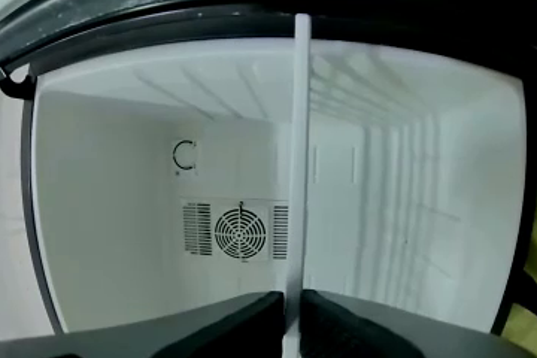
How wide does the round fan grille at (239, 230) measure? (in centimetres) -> approximately 8.3 centimetres
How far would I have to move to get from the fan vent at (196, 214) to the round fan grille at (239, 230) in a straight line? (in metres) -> approximately 0.076 metres
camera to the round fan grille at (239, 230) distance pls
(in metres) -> approximately 0.345 metres
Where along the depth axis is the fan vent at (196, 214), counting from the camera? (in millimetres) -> approximately 346 millimetres
